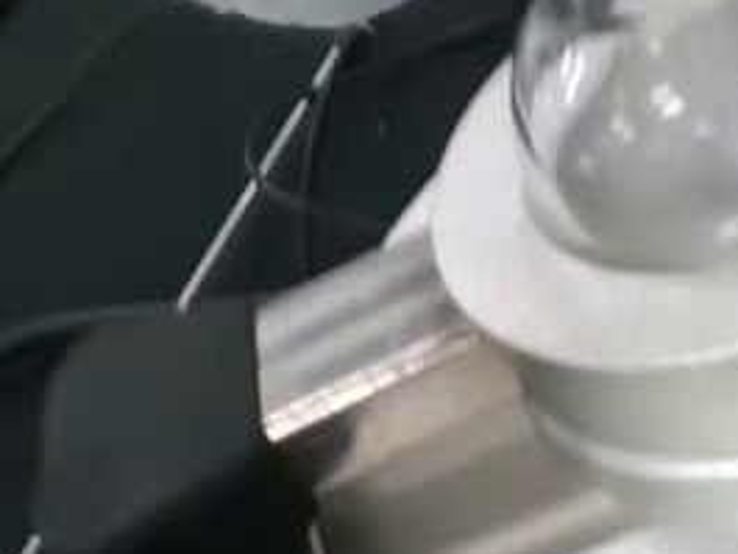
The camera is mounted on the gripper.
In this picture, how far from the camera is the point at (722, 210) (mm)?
178
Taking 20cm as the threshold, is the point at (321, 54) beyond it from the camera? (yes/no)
Yes.
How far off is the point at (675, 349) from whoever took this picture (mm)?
174
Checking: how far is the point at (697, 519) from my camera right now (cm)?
19.0
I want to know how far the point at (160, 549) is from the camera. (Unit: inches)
7.9
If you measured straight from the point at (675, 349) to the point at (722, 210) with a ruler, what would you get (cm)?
1.6
